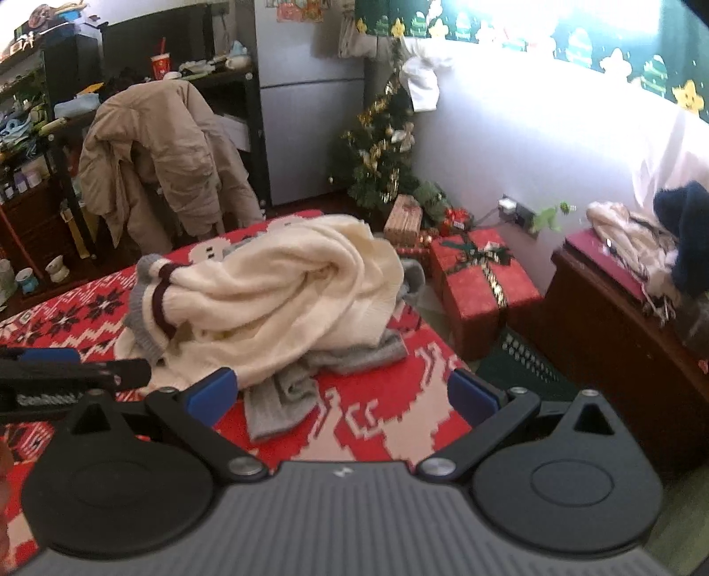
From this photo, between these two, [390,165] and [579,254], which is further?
[390,165]

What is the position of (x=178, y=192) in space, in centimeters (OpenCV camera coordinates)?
(-49.1, -29.4, 86.8)

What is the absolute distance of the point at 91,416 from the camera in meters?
0.06

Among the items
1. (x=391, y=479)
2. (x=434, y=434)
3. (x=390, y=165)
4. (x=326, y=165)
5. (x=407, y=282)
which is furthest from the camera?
(x=326, y=165)

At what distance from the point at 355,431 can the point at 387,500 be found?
0.23 meters

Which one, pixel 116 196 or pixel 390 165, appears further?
pixel 390 165

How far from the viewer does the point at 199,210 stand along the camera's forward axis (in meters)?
0.96

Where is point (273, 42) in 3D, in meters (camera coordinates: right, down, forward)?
(-0.289, -1.039, 1.071)

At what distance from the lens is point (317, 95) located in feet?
4.27

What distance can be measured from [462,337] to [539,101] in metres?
0.70

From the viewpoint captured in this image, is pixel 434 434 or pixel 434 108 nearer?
pixel 434 434

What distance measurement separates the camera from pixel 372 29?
91.0cm

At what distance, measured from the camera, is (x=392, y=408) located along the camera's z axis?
27.0cm

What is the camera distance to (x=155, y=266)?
0.28 metres

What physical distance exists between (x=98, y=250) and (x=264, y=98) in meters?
1.10

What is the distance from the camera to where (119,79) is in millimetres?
1086

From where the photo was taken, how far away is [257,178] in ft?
4.74

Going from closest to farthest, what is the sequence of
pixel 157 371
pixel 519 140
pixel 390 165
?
pixel 157 371 → pixel 519 140 → pixel 390 165

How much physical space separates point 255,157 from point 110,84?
849mm

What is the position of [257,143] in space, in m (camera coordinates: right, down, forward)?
(-0.382, -0.661, 1.344)

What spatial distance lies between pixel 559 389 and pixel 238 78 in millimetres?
1531

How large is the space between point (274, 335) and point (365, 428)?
0.364 ft

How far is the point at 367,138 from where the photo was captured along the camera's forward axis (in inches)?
51.14
